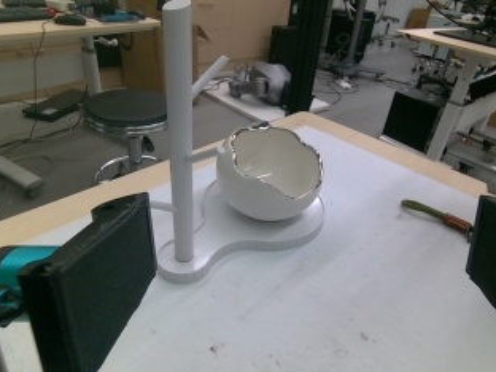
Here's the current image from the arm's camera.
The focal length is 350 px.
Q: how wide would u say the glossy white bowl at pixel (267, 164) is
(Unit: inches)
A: The span of the glossy white bowl at pixel (267, 164) from edge to edge is 5.3 in.
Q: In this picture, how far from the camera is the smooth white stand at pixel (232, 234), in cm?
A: The distance from the camera to the smooth white stand at pixel (232, 234) is 42.1 cm.
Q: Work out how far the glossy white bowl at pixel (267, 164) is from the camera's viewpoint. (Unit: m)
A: Relative to the camera, the glossy white bowl at pixel (267, 164) sits at a depth of 0.477 m.
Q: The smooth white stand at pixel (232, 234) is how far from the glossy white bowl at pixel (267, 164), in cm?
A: The 3D distance between the glossy white bowl at pixel (267, 164) and the smooth white stand at pixel (232, 234) comes to 11.3 cm.
